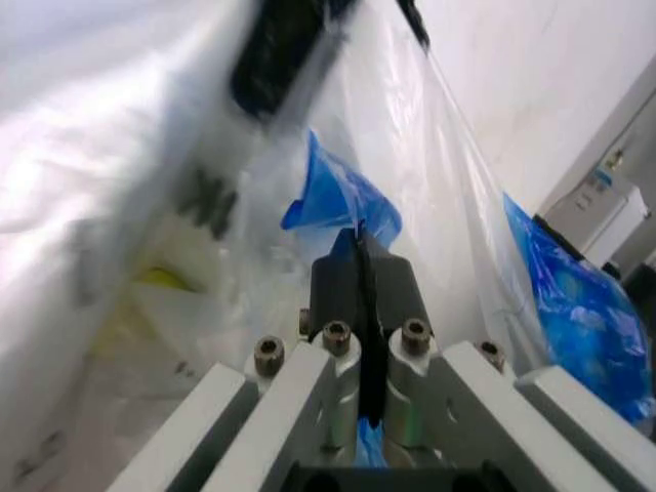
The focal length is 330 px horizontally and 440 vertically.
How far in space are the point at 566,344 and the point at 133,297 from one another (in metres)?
0.284

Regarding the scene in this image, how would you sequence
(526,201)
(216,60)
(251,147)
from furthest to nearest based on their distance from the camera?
(526,201) > (251,147) > (216,60)

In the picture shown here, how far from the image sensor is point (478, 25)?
0.296m

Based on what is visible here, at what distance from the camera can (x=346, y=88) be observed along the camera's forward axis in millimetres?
259

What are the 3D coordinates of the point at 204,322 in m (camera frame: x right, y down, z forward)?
(-0.100, 0.045, 0.268)

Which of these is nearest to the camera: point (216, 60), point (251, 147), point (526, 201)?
point (216, 60)

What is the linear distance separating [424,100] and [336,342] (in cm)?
26.0

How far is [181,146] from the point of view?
19.5cm

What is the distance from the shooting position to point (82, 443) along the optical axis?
261 mm

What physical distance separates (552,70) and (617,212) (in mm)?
2308

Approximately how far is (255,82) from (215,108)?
0.093 ft

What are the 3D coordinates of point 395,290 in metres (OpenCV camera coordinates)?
(0.022, 0.010, 0.108)

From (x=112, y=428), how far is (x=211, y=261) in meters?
0.155

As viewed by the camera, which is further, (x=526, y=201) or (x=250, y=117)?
(x=526, y=201)

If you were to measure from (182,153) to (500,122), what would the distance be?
0.343m

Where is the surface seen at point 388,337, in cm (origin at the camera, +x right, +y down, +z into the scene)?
(1.7, 1.9, 9.5)

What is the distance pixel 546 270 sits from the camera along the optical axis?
192 mm

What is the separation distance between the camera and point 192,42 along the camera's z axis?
16.2 centimetres

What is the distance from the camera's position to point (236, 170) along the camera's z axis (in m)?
0.231

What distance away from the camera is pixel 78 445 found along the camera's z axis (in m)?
0.256

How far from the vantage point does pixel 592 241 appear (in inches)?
83.25

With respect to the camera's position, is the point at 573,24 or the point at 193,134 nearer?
the point at 193,134

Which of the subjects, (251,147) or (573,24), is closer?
(251,147)
